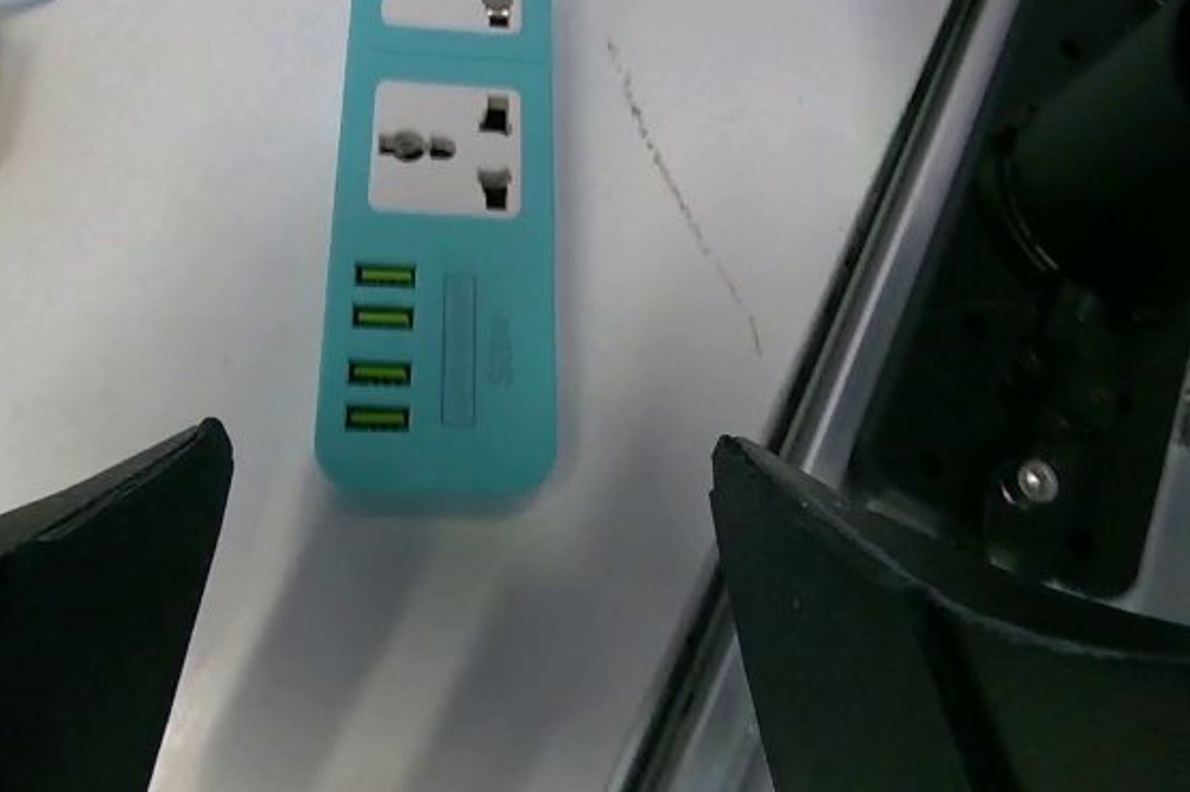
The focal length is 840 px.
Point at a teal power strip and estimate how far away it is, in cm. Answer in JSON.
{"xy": [441, 337], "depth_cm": 17.5}
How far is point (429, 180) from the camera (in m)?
0.186
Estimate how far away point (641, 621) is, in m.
0.190
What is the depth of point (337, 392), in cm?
16.9
